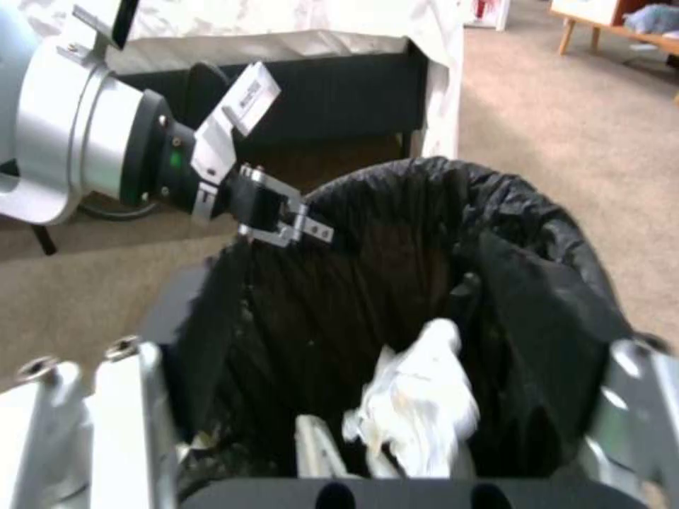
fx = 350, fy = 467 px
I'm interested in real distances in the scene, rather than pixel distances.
straight-line distance the point at x=542, y=152 to the point at x=337, y=132: 78.7 cm.
3D distance between the point at x=389, y=49 and the point at x=415, y=240: 59.4 cm.
the point at x=650, y=25 ↔ the point at x=501, y=161 distance: 105.6 cm.
